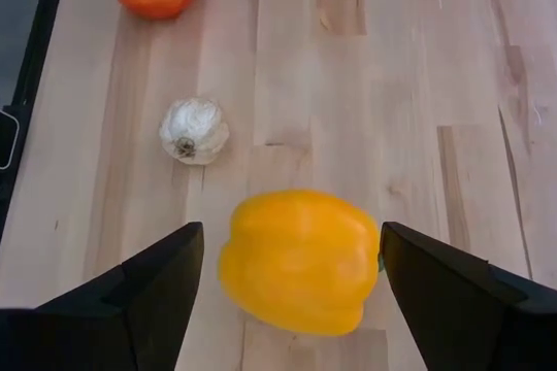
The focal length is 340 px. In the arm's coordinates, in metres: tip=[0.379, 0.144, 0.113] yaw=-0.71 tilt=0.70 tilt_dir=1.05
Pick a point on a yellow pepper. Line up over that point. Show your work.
Yellow pepper: at (298, 267)
Where the gripper would land: (308, 257)
Offset right in the image ≈ -0.004 m
Offset up in the image ≈ -0.005 m
Image right, in the arm's axes = (cos(yaw), sin(yaw)) = (cos(-0.71), sin(-0.71)) = (0.758, -0.652)
Image up, in the arm's axes = (-sin(yaw), cos(yaw)) = (0.652, 0.758)
Move = offset right · image right + offset up · image up = -0.004 · (0.758, -0.652) + (-0.005) · (0.652, 0.758) = (-0.006, -0.001) m
Target = tip + move = (0.379, 0.144) + (-0.006, -0.001) = (0.373, 0.143) m
Length of the move = √((-0.006)² + (-0.001)²) = 0.006 m
Lined up already (within 0.02 m)? 0.006 < 0.02, so yes
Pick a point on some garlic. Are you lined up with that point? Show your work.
Garlic: at (193, 128)
Where the gripper would land: (308, 257)
Offset right in the image ≈ -0.069 m
Offset up in the image ≈ 0.082 m
Image right, in the arm's axes = (cos(yaw), sin(yaw)) = (cos(-0.71), sin(-0.71)) = (0.758, -0.652)
Image up, in the arm's axes = (-sin(yaw), cos(yaw)) = (0.652, 0.758)
Move = offset right · image right + offset up · image up = -0.069 · (0.758, -0.652) + 0.082 · (0.652, 0.758) = (0.001, 0.107) m
Target = tip + move = (0.379, 0.144) + (0.001, 0.107) = (0.380, 0.251) m
Length of the move = √(0.001² + 0.107²) = 0.107 m
Lined up (within 0.02 m)? 0.107 ≥ 0.02, so no
